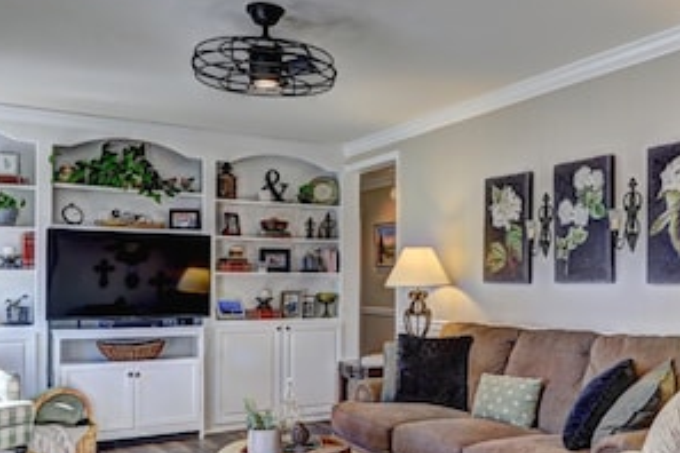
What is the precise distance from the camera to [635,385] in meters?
2.98

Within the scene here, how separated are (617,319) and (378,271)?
373 cm

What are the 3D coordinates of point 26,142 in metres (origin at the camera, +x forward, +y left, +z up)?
(6.15, 2.26, 0.60)

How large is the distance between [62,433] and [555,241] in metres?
3.41

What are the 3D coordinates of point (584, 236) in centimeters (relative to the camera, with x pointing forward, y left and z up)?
(407, -138, -5)

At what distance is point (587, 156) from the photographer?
4.10 m

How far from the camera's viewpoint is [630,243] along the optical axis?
3.77m

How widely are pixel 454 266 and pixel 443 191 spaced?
1.89 feet

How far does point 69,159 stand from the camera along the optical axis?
6360 millimetres

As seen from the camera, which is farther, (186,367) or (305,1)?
(186,367)

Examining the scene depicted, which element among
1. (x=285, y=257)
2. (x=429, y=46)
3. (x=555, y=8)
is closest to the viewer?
(x=555, y=8)

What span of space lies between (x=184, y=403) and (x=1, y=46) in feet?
9.54

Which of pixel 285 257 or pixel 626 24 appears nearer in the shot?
pixel 626 24

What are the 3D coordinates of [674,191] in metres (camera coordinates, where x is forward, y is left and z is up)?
(3.51, -1.65, 0.18)

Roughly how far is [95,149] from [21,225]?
805mm

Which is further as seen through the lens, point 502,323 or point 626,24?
point 502,323

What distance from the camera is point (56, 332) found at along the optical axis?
231 inches

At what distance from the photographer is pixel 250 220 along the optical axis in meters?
7.00

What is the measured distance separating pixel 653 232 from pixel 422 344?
154 cm

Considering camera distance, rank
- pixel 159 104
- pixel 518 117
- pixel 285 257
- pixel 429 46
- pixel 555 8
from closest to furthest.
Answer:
1. pixel 555 8
2. pixel 429 46
3. pixel 518 117
4. pixel 159 104
5. pixel 285 257

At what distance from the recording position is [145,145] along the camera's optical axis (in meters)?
6.55

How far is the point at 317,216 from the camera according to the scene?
720 cm

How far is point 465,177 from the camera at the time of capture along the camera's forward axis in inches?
206
